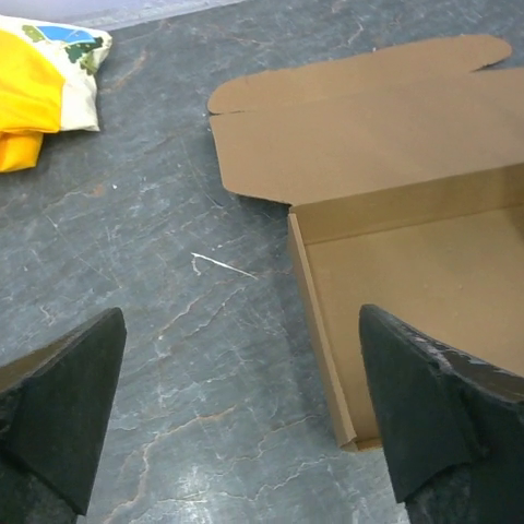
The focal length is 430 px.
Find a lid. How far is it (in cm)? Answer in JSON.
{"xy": [408, 62], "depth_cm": 50.6}
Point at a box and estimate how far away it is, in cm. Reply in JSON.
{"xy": [428, 171], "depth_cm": 37.1}
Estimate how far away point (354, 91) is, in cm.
49.3
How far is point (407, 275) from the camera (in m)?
0.385
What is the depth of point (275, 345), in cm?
36.6
